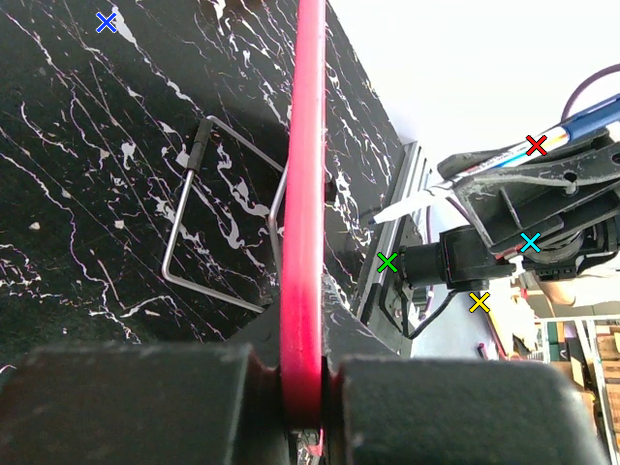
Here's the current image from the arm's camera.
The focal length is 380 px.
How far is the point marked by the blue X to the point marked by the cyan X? Roughly 34.6 cm.
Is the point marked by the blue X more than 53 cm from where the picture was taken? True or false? False.
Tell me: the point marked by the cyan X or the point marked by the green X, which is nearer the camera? The point marked by the cyan X.
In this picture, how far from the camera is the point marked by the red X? Roughly 22.0 cm.
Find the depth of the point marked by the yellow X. Roughly 90.3 cm.
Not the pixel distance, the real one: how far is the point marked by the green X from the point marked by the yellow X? Roughly 47.7 cm.
